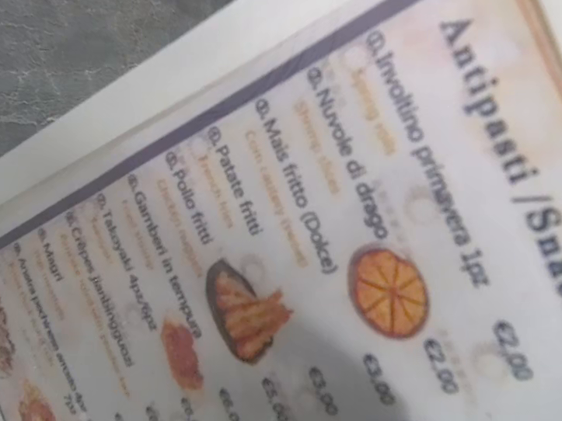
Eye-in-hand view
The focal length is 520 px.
### depth from camera for the point at (x=425, y=100)
8.5 cm

### how far is the point at (x=371, y=140) from the point at (x=549, y=405) in real life
4.6 cm

### camera to the point at (x=371, y=140) distance pls
9.1 cm

### how about the point at (x=529, y=222), is it farther than 6 cm from the camera
Write 1 for yes and 0 for no.
1

### Kindly provide the distance between the point at (x=340, y=217) and the point at (x=455, y=111).
2.7 cm

### distance camera the point at (x=549, y=405)
8.5 cm

### I want to know how far the point at (x=529, y=222) is from the point at (x=340, y=348).
4.0 cm

### Range to the point at (x=340, y=217)?
9.6 cm

